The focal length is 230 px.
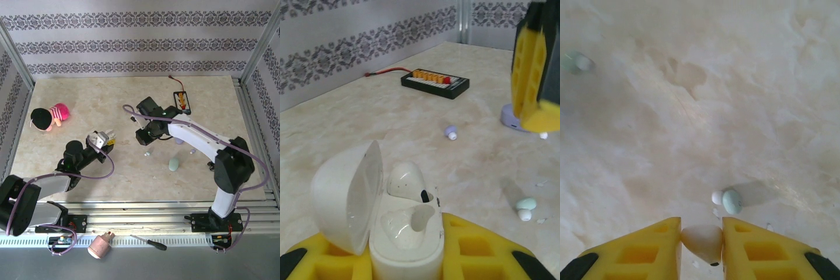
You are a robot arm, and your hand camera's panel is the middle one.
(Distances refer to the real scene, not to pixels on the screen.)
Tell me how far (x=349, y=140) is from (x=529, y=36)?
30.5 centimetres

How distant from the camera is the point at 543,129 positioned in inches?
6.02

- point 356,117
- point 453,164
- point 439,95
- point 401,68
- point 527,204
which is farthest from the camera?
point 401,68

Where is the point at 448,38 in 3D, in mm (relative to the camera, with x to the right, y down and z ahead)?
(100, -354, 805)

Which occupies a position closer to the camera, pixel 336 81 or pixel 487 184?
pixel 487 184

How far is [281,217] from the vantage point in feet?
0.871

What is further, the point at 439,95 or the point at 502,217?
the point at 439,95

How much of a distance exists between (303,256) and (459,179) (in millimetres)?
252

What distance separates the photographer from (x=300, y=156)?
357 mm

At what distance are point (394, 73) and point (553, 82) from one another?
52.1 centimetres

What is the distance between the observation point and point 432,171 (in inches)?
12.14

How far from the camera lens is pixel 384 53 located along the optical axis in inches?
24.88

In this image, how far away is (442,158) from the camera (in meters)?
0.329

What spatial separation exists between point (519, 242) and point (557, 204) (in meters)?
0.068

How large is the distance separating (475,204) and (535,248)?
0.070m

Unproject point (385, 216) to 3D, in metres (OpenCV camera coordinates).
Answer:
(-0.010, 0.022, 0.066)

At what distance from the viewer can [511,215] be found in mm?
249

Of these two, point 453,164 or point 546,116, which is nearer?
point 546,116

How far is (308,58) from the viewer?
49.1 cm

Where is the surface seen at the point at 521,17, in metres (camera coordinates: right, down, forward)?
(0.298, -0.360, 0.688)

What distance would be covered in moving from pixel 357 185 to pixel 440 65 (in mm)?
604

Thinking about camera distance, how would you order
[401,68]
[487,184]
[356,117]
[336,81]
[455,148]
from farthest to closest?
1. [401,68]
2. [336,81]
3. [356,117]
4. [455,148]
5. [487,184]

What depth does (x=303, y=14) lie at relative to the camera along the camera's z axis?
45.4cm
